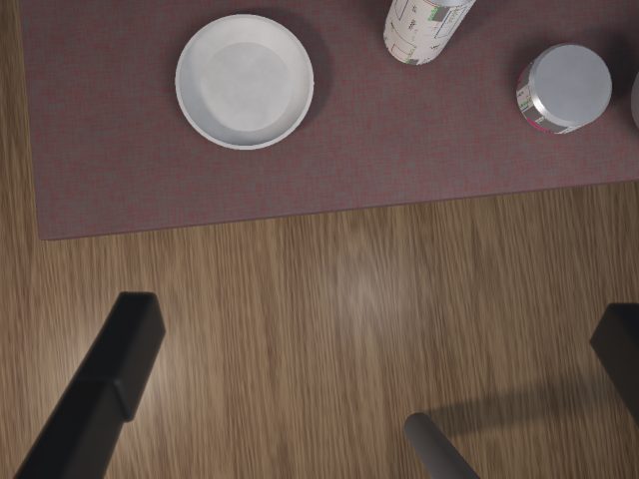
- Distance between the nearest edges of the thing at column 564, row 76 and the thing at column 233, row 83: 8in
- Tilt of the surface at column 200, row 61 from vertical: 64 deg
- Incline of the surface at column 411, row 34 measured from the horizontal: 90 deg
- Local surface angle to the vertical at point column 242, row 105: 90 deg
